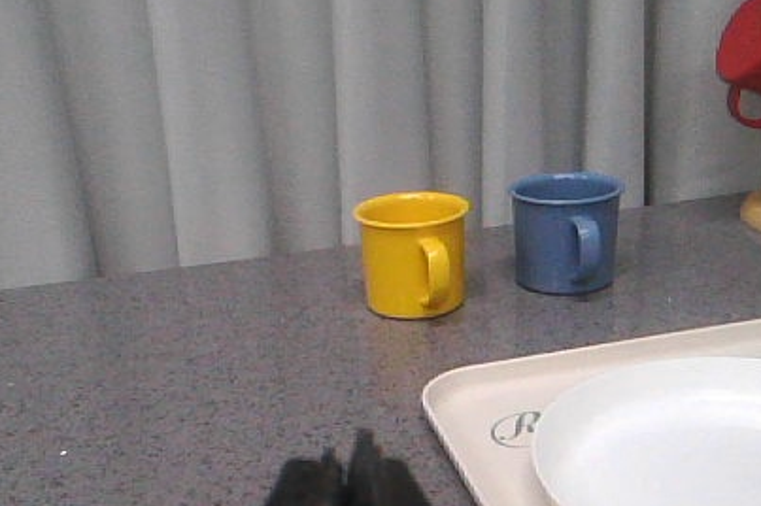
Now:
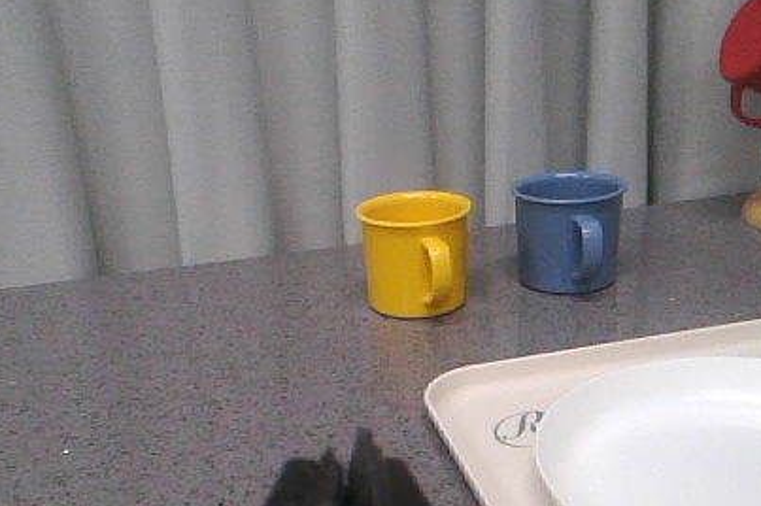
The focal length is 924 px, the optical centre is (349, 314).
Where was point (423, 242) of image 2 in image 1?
[421, 243]
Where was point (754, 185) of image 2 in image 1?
[751, 186]
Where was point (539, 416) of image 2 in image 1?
[536, 416]
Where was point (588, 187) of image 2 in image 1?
[585, 188]
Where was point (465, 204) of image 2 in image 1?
[462, 205]
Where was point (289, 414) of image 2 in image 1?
[287, 415]
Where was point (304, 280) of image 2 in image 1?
[302, 281]
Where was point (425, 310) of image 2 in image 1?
[423, 311]
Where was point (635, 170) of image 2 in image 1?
[633, 171]
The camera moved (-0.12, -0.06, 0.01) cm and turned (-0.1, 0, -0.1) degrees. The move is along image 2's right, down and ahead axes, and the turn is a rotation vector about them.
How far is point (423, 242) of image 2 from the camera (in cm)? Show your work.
Same point in image 1: (421, 243)
Lens distortion: small
With the camera's turn undone = (421, 243) rotated by (0.1, 0, 0.1) degrees = (421, 242)
Parallax in x = 421 - 423 = -2 px, too small to triangulate
Depth by eye ≈ 59.8 cm
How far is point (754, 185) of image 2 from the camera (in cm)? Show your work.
Same point in image 1: (751, 186)
Lens distortion: small
With the camera's turn undone = (751, 186) rotated by (0.1, 0, 0.1) degrees = (751, 185)
Parallax in x = 751 - 754 = -3 px, too small to triangulate
Depth by eye ≈ 84.7 cm
